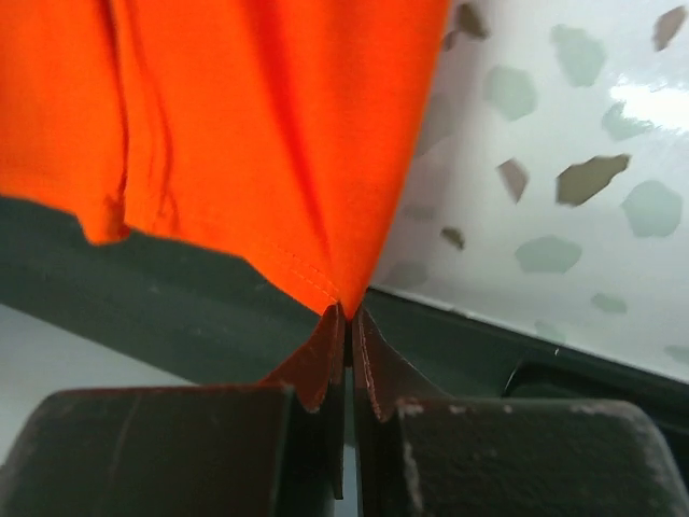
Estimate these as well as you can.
[request] Give the depth of the surface at [236, 52] relative to the camera. Reply in plain English.
[reply] Measured from the camera, the surface at [236, 52] is 125 mm away.
[request] Which is farther away in this picture, the surface at [291, 499] or the surface at [331, 249]? Reply in plain English.
[reply] From the camera's viewpoint, the farther of the surface at [291, 499] and the surface at [331, 249] is the surface at [331, 249].
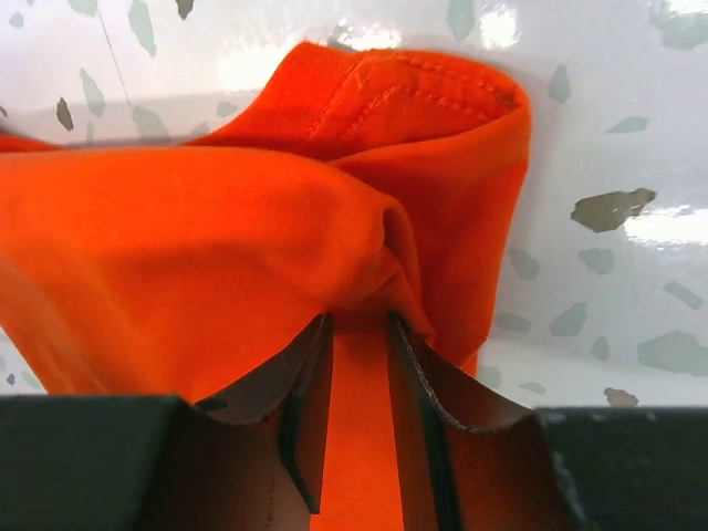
[request] Give the depth of the surface at [2, 196] relative to the camera. Reply in plain English.
[reply] Measured from the camera, the surface at [2, 196] is 156 mm away.
[request] Which is farther away in this picture, the surface at [647, 168] or the surface at [97, 40]? Reply in plain English.
[reply] From the camera's viewpoint, the farther of the surface at [647, 168] and the surface at [97, 40] is the surface at [97, 40].
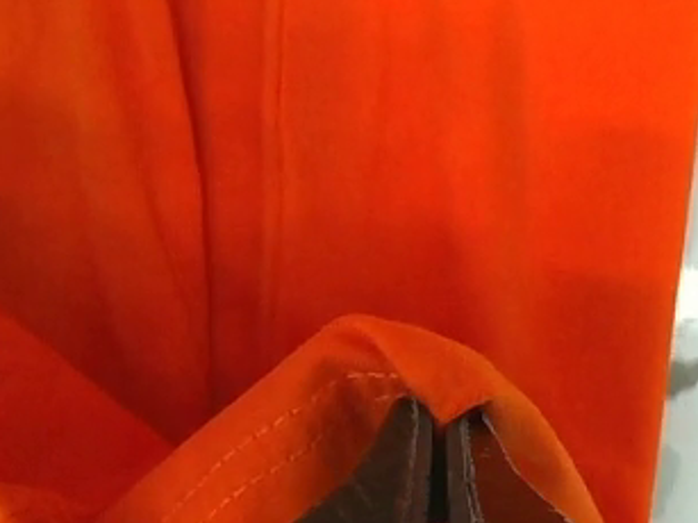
[request] Give the depth of the surface at [314, 287] relative to the camera. Reply in plain English.
[reply] Measured from the camera, the surface at [314, 287] is 220 mm away.
[request] Which is farther away in this picture, the surface at [492, 399] or the surface at [624, 196]? Reply in plain English.
[reply] From the camera's viewpoint, the farther of the surface at [492, 399] and the surface at [624, 196] is the surface at [624, 196].
